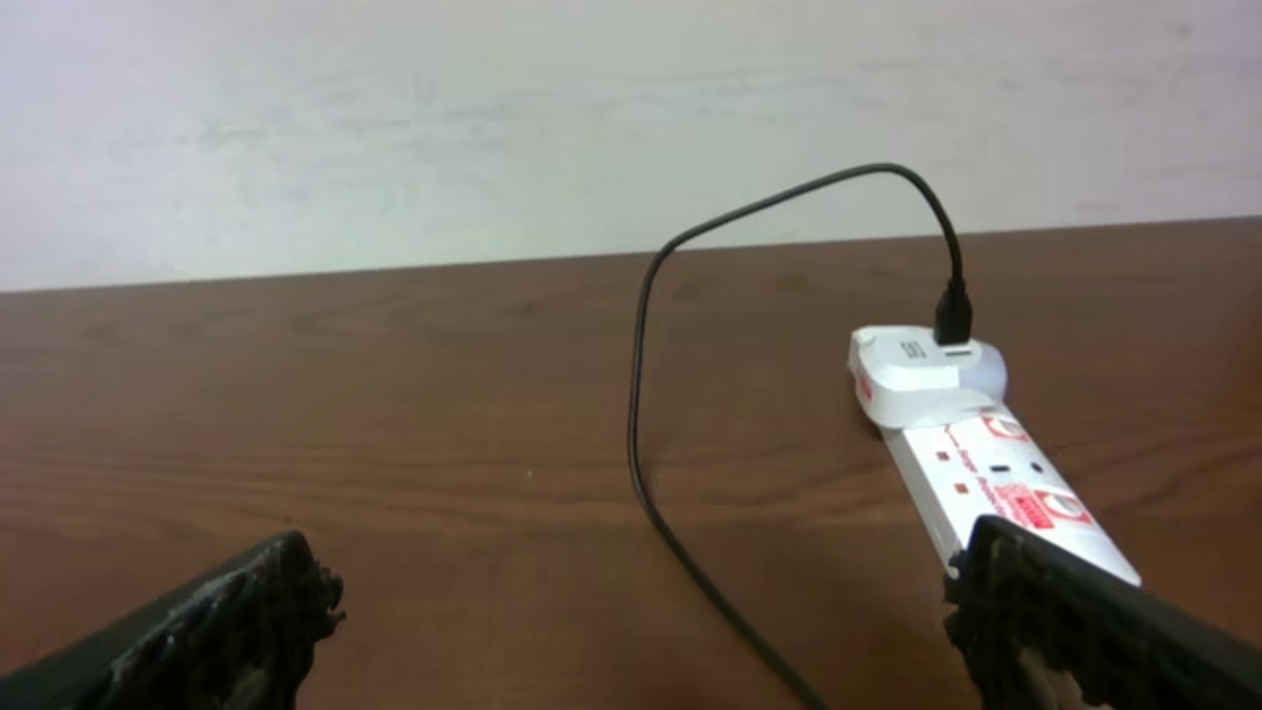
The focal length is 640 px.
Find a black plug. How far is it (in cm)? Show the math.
Pixel: (953, 318)
Endpoints: (953, 279), (953, 344)
Span in the image = 344 - 279 = 65 px
Actual span ~ 3.3 cm
Depth = focal length * actual span / span in the image = 640 * 3.3 / 65 = 32.5 cm
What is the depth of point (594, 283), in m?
0.56
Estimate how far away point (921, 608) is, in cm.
26.5
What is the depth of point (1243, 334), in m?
0.41
